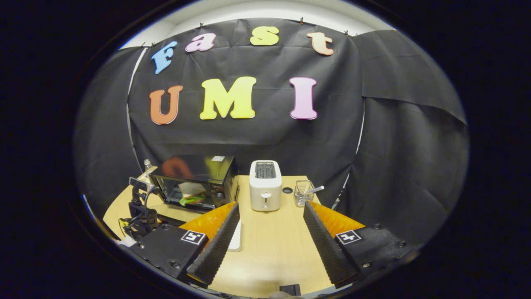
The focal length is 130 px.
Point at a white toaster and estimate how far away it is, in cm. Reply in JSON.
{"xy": [264, 172], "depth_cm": 49.5}
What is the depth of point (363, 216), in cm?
60.9
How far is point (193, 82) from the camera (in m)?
0.66
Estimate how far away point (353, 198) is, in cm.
75.4
